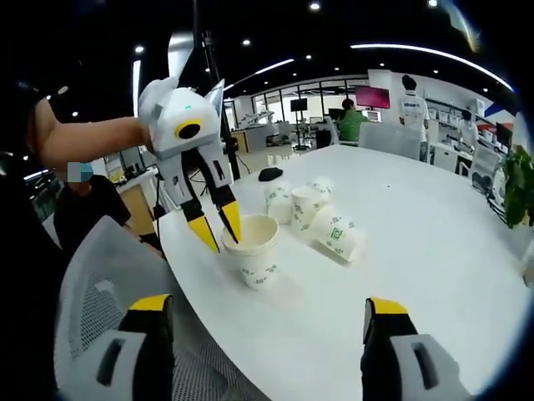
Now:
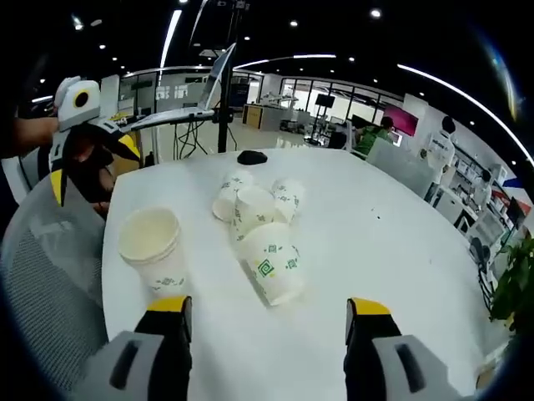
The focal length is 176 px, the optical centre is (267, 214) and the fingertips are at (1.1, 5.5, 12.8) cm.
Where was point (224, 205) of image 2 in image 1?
[279, 209]
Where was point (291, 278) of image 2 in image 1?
[356, 234]
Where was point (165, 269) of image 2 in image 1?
[274, 255]
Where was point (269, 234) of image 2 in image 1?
[329, 212]
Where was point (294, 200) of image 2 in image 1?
[327, 191]
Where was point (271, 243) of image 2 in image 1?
[333, 216]
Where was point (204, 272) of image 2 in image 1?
[287, 261]
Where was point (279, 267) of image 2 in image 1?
[346, 229]
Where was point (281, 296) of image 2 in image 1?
[353, 251]
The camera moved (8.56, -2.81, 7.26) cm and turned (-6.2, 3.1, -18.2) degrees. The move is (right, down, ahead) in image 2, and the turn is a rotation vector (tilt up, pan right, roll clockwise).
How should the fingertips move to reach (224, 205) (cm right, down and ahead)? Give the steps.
Match in image 1: (279, 209)
Lens distortion: small
Corrected for the turn = (279, 209) rotated by (6.2, -3.1, 18.2) degrees = (274, 193)
Disparity in x = 274 - 224 = 50 px
Pixels from centre = 274 - 267 = 7 px
Depth = (focal length × move right - pixels from centre × move ahead) / disparity = (176 × 8.56 - 7 × 7.26) / 50 = (1506.56 - 50.82) / 50 = 1455.74 / 50 = 29.1 cm
Right of the camera ≈ -7.4 cm
Down from the camera ≈ -1.7 cm
From the fingertips = (right, down, depth) - fingertips = (-7.4, -1.7, 29.1) - (1.1, 5.5, 12.8) = (-8.5, -7.2, 16.3) cm
If I closed now, would that point be between the fingertips? no
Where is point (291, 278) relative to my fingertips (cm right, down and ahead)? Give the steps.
Match in image 1: (356, 234)
Lens distortion: too large to triangulate
Depth by eye ≈ 18.3 cm
Right of the camera ≈ 2.6 cm
Down from the camera ≈ 7.0 cm
From the fingertips = (right, down, depth) - fingertips = (2.6, 7.0, 18.3) - (1.1, 5.5, 12.8) = (1.5, 1.5, 5.5) cm
If I closed now, would that point be between the fingertips? no
